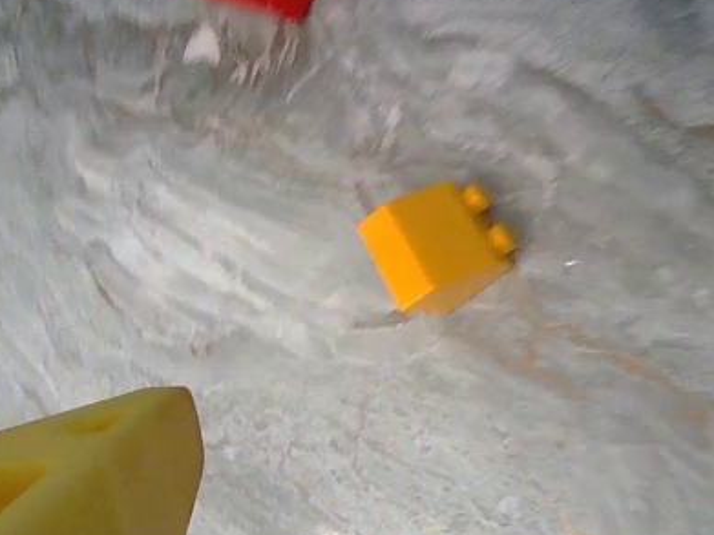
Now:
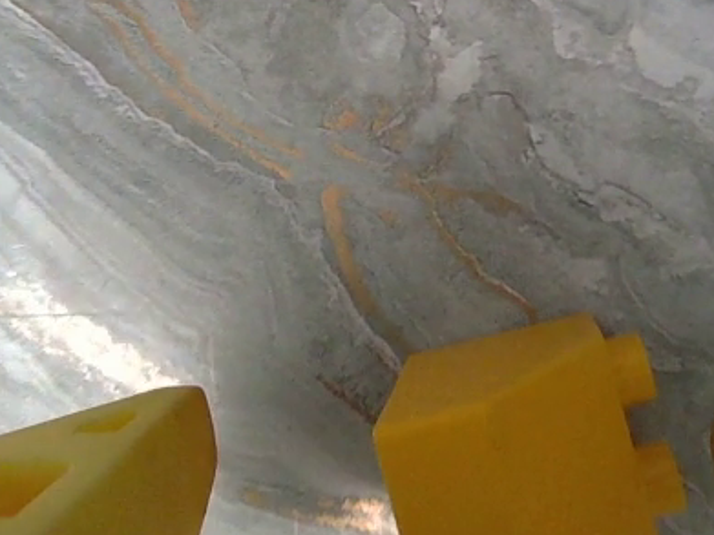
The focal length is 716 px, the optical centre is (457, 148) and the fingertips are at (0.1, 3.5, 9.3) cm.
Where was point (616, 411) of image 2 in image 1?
[462, 211]
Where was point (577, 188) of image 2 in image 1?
[448, 143]
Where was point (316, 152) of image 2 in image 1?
[349, 170]
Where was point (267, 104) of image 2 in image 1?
[327, 160]
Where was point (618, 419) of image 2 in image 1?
[463, 214]
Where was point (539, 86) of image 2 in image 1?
[423, 110]
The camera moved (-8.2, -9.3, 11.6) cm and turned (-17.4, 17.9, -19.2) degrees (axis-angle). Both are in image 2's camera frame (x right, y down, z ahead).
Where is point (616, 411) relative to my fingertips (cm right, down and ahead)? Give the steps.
Match in image 1: (462, 211)
Lens distortion: small
Without the rotation = (462, 211) rotated by (17.4, -17.9, 19.2) degrees = (247, -51)
Disparity in y = -51 - 411 = -462 px
Pixels from centre = -51 - 148 = -199 px
Depth = (focal length · move down - pixels from centre · move ahead) / disparity = (716 · (-9.3) - (-199) · 11.6) / (-462) = (-6658.8 - (-2308.4)) / (-462) = -4350.4 / (-462) = 9.4 cm
Right of the camera = (x - centre x) · depth / focal length = (616 - 457) · 9.4 / 716 = 2.1 cm
Down from the camera = (y - centre y) · depth / focal length = (411 - 148) · 9.4 / 716 = 3.5 cm
From the fingertips = (right, down, depth) - fingertips = (2.1, 3.5, 9.4) - (0.1, 3.5, 9.3) = (2.0, 0.0, 0.1) cm
Between the fingers? maybe
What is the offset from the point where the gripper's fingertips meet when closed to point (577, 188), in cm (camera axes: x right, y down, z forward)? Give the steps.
Match in image 1: (448, 143)
Lens distortion: small
Without the rotation = (448, 143) rotated by (17.4, -17.9, 19.2) degrees = (254, -130)
Disparity in x = 254 - 577 = -323 px
Pixels from centre = 254 - 457 = -203 px
Depth = (focal length · move right - pixels from centre · move ahead) / disparity = (716 · (-8.2) - (-203) · 11.6) / (-323) = (-5871.2 - (-2354.8)) / (-323) = -3516.4 / (-323) = 10.9 cm
Right of the camera = (x - centre x) · depth / focal length = (577 - 457) · 10.9 / 716 = 1.8 cm
Down from the camera = (y - centre y) · depth / focal length = (188 - 148) · 10.9 / 716 = 0.6 cm
From the fingertips = (right, down, depth) - fingertips = (1.8, 0.6, 10.9) - (0.1, 3.5, 9.3) = (1.7, -2.9, 1.6) cm
Between the fingers? no
